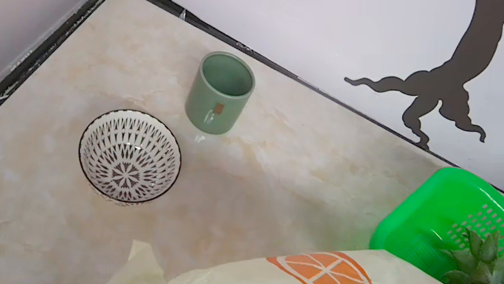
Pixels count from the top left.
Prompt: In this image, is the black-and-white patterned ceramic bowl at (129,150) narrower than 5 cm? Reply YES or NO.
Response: NO

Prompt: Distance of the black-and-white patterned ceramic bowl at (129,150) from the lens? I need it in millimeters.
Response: 486 mm

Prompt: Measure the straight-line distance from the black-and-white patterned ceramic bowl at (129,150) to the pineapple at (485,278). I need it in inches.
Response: 17.8 in

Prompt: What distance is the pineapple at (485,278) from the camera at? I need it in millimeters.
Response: 479 mm

